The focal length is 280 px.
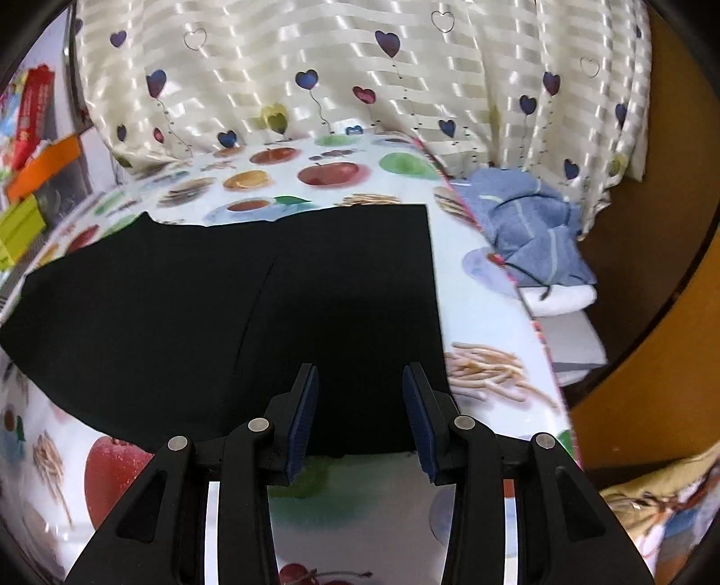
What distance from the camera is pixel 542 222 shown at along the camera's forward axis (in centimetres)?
44.4

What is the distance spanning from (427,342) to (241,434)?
0.363ft

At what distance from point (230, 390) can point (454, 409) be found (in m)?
0.112

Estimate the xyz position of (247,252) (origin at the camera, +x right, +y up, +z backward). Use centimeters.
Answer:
(-8.6, 3.8, -20.0)

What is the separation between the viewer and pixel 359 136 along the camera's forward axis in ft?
1.527

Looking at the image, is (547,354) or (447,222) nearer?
(547,354)

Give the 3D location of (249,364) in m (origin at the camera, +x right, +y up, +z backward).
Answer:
(-0.060, -0.034, -0.142)

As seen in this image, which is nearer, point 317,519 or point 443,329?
point 317,519

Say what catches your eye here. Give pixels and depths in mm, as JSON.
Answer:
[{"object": "pants", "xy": [216, 306], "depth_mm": 167}, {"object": "heart-print curtain", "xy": [360, 67], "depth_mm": 381}, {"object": "blue towel", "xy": [531, 224], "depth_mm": 434}]

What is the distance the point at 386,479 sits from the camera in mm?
108

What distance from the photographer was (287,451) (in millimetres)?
69

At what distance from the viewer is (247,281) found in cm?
18.0

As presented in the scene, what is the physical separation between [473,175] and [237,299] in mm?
429

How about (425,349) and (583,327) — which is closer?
(425,349)

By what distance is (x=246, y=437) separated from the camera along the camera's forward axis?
0.069 m

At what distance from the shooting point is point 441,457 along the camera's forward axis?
6.7 cm

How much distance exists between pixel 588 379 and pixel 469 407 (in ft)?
2.064

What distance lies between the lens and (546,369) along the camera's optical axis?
0.142 meters
